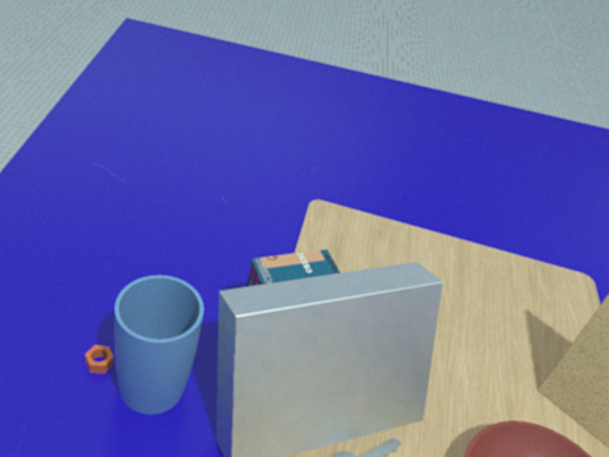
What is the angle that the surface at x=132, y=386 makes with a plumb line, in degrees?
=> 5
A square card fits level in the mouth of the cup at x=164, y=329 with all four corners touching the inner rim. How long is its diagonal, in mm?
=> 48
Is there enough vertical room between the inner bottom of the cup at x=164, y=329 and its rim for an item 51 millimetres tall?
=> Yep.
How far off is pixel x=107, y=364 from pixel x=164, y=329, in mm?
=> 45
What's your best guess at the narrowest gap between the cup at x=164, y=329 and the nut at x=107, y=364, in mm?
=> 10
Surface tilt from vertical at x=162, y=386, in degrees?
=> 4
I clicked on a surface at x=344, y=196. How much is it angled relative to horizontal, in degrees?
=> 0
